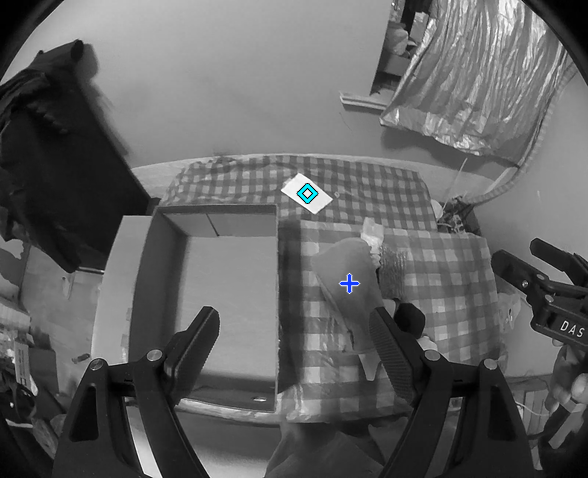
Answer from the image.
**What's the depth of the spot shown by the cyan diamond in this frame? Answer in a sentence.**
The depth of the spot shown by the cyan diamond is 35.4 inches.

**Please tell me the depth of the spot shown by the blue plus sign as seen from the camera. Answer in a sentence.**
Relative to the camera, the spot shown by the blue plus sign sits at a depth of 14.4 inches.

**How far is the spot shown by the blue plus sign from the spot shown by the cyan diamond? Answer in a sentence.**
The spot shown by the blue plus sign and the spot shown by the cyan diamond are 23.8 inches apart.

